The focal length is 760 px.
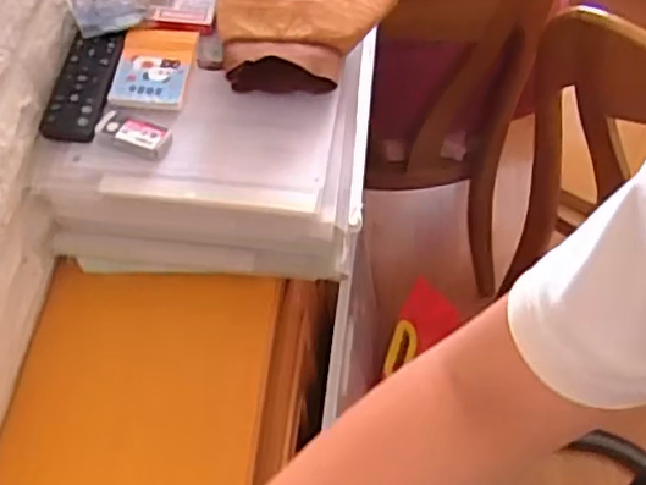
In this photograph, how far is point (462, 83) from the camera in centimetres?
109.9

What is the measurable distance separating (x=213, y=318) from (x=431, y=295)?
53.0 centimetres

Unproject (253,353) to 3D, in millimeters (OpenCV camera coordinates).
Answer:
(-72, 115, 803)

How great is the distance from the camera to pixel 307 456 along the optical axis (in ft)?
1.368

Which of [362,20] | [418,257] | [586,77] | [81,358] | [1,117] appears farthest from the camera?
[418,257]

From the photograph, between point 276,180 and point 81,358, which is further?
point 81,358

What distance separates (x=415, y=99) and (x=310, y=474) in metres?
0.793

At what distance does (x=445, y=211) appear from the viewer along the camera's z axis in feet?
5.615

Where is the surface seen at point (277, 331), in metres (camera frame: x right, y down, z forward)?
(-0.046, 0.091, 0.799)

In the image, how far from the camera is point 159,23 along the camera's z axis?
0.677m

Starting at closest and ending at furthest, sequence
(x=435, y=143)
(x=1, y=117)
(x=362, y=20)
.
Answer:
1. (x=1, y=117)
2. (x=362, y=20)
3. (x=435, y=143)

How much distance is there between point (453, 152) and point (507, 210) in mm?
556

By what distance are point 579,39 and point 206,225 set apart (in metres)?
0.491

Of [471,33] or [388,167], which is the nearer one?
[471,33]

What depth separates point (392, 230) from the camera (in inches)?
66.82

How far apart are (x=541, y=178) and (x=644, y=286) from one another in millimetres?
899

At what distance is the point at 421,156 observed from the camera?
1.276 m

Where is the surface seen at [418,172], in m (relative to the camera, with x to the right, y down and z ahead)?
(0.166, -0.122, 1.305)

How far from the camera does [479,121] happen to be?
121.8cm

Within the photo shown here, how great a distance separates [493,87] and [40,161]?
28.17 inches

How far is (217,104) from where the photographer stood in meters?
0.644

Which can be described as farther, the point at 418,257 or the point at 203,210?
the point at 418,257

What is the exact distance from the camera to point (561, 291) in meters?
0.342
